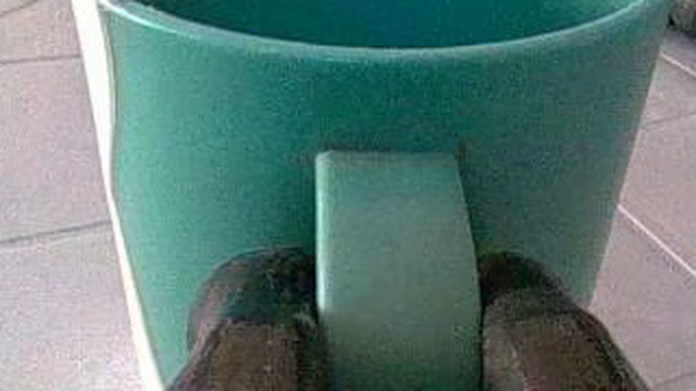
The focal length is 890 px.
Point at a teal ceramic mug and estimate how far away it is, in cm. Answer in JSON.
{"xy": [386, 72], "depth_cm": 8.7}
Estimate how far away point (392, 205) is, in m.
0.087
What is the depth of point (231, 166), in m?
0.098
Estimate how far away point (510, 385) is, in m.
0.070
